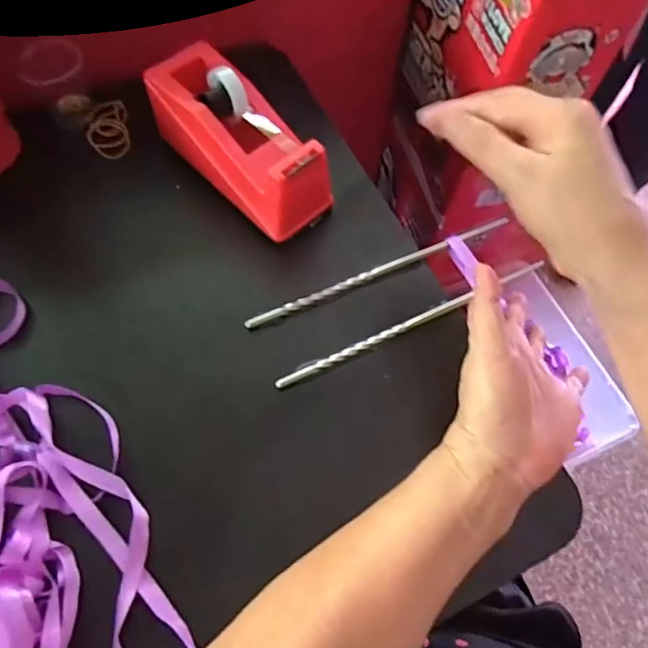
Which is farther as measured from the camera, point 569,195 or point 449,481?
point 449,481

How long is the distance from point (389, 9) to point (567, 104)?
532 mm

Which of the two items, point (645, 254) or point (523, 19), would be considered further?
point (523, 19)

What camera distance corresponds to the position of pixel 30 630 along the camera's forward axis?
0.273 m

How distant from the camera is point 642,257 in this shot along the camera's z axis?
0.844ft

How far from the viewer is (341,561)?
10.60 inches

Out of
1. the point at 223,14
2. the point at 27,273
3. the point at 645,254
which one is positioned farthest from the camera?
the point at 223,14

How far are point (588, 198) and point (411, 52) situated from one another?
0.444m

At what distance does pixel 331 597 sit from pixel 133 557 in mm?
124

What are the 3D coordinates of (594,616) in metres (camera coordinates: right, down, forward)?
(0.510, 0.551, 1.008)

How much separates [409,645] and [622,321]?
196mm

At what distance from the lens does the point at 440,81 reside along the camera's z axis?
1.862 feet

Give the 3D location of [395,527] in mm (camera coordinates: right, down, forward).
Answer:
(37, 105, 274)

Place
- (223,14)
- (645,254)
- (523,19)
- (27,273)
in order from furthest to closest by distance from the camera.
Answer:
1. (223,14)
2. (27,273)
3. (523,19)
4. (645,254)

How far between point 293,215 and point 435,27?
0.312 metres

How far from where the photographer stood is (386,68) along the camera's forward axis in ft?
2.432

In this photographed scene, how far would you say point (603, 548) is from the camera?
1.057 meters

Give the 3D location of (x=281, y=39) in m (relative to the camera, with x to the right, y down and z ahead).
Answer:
(-0.058, -0.388, 0.728)

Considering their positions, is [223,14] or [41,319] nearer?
[41,319]

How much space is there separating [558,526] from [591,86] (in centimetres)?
38.7

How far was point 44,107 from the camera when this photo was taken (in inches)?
18.39

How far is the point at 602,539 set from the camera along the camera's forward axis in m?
1.065

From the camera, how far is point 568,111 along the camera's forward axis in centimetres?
26.6
